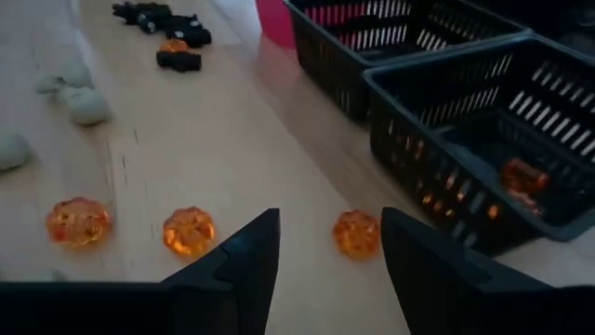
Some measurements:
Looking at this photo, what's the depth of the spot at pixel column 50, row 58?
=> 24.9 centimeters, roughly.
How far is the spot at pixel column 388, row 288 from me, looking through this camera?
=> Roughly 13.7 centimeters from the viewpoint.
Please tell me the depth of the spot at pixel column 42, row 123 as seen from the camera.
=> About 19.4 centimeters from the camera.
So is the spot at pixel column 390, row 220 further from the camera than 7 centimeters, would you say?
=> yes
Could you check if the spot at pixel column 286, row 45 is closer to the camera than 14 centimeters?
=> no
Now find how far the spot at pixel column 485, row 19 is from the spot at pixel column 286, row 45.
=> Somewhere around 16.9 centimeters.
